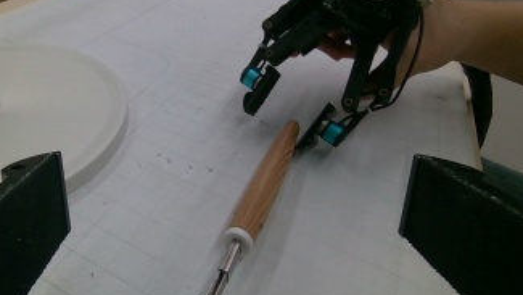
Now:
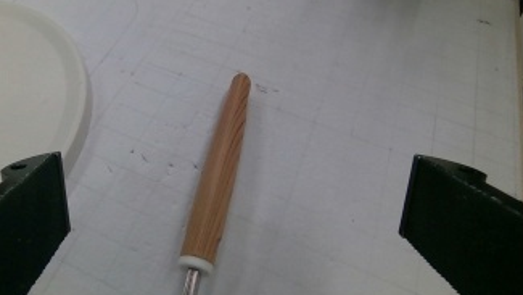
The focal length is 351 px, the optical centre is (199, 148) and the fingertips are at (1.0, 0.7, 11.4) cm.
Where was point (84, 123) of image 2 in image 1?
[121, 132]
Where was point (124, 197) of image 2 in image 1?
[150, 185]
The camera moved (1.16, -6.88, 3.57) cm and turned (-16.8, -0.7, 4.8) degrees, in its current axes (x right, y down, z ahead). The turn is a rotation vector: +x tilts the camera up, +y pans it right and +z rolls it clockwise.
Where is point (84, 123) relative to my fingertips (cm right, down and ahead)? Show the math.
Same point in image 1: (121, 132)
Lens distortion: small
Without the rotation = (121, 132) rotated by (16.8, 0.7, -4.8) degrees = (116, 32)
Parallax in y = 32 − 123 = -91 px
Pixels from centre = 32 − 148 = -116 px
Depth = (focal length × move down − pixels from centre × move ahead) / parallax = (351 × (-6.88) − (-116) × 3.57) / (-91) = (-2414.88 − (-414.12)) / (-91) = -2000.76 / (-91) = 22.0 cm
Right of the camera = (x − centre x) × depth / focal length = (84 − 199) × 22.0 / 351 = -7.2 cm
Down from the camera = (y − centre y) × depth / focal length = (123 − 148) × 22.0 / 351 = -1.6 cm
From the fingertips = (right, down, depth) − fingertips = (-7.2, -1.6, 22.0) − (1.0, 0.7, 11.4) = (-8.2, -2.3, 10.6) cm
Between the fingers? no
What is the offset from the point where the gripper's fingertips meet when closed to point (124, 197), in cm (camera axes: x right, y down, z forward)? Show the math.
Same point in image 1: (150, 185)
Lens distortion: small
Without the rotation = (150, 185) rotated by (16.8, 0.7, -4.8) degrees = (153, 85)
Parallax in y = 85 − 197 = -112 px
Pixels from centre = 85 − 148 = -63 px
Depth = (focal length × move down − pixels from centre × move ahead) / parallax = (351 × (-6.88) − (-63) × 3.57) / (-112) = (-2414.88 − (-224.91)) / (-112) = -2189.97 / (-112) = 19.6 cm
Right of the camera = (x − centre x) × depth / focal length = (124 − 199) × 19.6 / 351 = -4.2 cm
Down from the camera = (y − centre y) × depth / focal length = (197 − 148) × 19.6 / 351 = 2.7 cm
From the fingertips = (right, down, depth) − fingertips = (-4.2, 2.7, 19.6) − (1.0, 0.7, 11.4) = (-5.2, 2.0, 8.2) cm
Between the fingers? no
